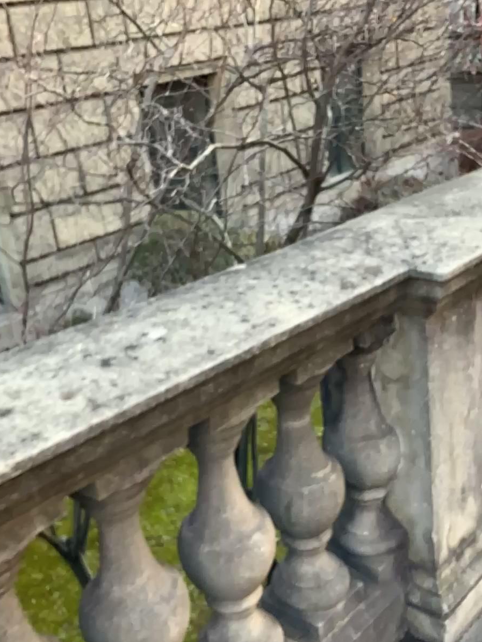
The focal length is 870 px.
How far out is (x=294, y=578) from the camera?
77.7 inches

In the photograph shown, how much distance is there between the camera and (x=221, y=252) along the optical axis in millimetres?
2457

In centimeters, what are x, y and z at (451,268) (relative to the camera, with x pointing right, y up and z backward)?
(45, 11, -182)

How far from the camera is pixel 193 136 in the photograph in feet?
7.32

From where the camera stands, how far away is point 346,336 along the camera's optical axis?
5.88 ft

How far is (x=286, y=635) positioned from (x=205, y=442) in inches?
24.0

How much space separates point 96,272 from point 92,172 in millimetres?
277

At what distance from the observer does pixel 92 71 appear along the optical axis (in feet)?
7.80

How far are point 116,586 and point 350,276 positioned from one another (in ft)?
2.36

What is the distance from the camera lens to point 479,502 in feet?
7.62

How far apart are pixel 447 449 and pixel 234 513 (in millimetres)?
680

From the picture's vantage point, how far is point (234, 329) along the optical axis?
1483 millimetres

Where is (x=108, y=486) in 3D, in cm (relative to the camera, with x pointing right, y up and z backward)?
(-21, -27, -141)

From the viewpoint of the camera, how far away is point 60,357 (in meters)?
1.40

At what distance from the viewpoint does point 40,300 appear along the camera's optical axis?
2.38 meters

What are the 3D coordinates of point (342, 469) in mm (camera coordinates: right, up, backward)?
(246, -361, -2081)
